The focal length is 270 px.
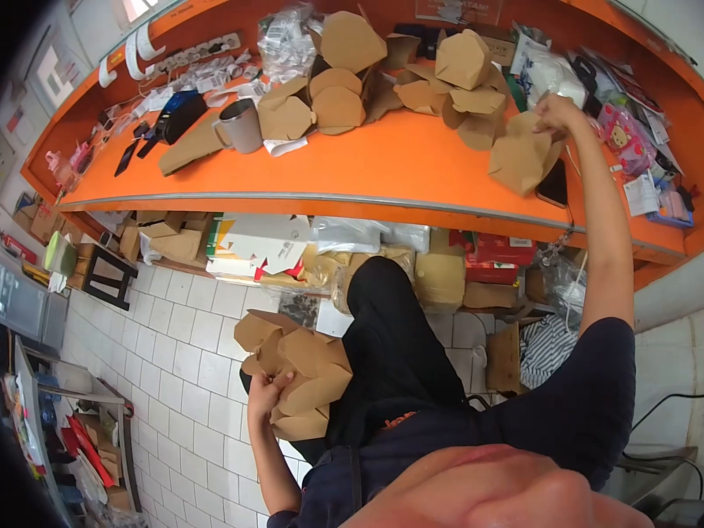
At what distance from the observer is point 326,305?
1.268 metres

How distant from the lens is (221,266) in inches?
44.55

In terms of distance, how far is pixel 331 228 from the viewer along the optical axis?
96.8 cm

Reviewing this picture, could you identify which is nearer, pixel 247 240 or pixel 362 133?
pixel 362 133

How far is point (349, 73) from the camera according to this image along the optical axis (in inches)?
15.91

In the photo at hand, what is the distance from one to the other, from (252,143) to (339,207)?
52.1cm

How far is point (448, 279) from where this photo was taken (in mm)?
906

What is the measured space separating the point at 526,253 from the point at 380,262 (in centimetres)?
42.8

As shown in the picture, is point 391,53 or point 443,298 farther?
point 443,298

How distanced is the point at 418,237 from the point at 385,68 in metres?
0.576

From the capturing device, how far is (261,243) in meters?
1.076

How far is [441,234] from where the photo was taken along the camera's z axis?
3.221 ft

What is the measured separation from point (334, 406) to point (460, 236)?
650mm

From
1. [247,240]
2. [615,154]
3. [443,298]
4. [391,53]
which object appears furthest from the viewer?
[247,240]

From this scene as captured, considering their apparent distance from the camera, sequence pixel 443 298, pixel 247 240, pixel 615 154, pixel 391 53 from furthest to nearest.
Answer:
pixel 247 240 → pixel 443 298 → pixel 391 53 → pixel 615 154

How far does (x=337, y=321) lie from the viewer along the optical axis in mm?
1233

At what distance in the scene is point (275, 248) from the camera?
106.7 cm

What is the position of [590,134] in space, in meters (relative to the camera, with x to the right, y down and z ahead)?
(0.321, -0.181, 0.230)

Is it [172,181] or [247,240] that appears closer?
[172,181]

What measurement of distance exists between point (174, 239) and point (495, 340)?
5.115ft

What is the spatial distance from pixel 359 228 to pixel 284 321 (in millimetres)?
544

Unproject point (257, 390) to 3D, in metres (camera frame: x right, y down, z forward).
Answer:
(-0.180, 0.230, 0.439)

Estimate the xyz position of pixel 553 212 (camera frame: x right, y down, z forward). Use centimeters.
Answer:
(37.3, -9.6, 39.8)
